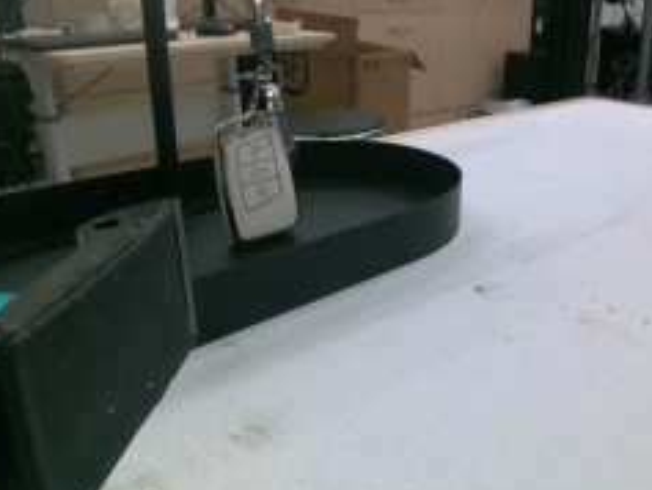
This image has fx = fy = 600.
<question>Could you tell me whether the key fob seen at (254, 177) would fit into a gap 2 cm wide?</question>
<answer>no</answer>
